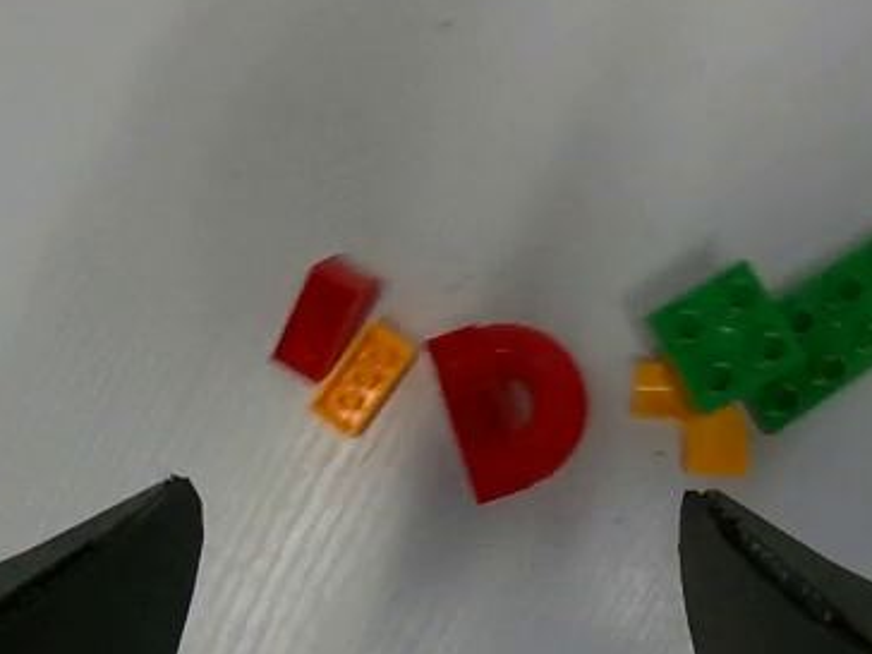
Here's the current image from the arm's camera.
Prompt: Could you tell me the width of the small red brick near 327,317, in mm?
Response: 19 millimetres.

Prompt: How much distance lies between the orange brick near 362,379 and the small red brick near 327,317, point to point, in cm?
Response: 2.1 centimetres.

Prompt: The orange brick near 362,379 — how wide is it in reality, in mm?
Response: 18 millimetres.

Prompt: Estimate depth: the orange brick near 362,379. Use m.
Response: 0.274 metres.

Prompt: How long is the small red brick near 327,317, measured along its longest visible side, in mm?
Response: 36 millimetres.

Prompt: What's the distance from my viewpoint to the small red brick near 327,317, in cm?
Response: 27.0 centimetres.

